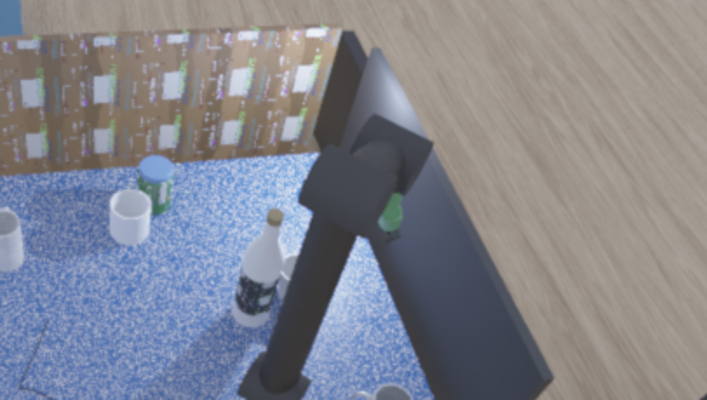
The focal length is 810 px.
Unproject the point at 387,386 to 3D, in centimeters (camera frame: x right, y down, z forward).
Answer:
(6.1, 34.0, 148.7)

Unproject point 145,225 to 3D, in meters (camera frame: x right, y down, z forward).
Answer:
(-0.431, 0.050, 1.648)

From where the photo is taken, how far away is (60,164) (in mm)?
1921

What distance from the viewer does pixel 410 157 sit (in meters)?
1.144

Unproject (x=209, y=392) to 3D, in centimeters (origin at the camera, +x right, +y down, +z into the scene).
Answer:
(-26.5, 36.0, 147.7)

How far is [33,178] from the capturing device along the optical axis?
172.2 centimetres

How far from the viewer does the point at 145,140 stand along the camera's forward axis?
6.425ft

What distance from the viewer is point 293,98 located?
6.640ft

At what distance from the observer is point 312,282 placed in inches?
42.84

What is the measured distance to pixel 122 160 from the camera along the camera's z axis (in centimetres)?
198.4

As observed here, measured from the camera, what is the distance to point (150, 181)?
165.7 cm

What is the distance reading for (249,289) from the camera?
4.970 feet
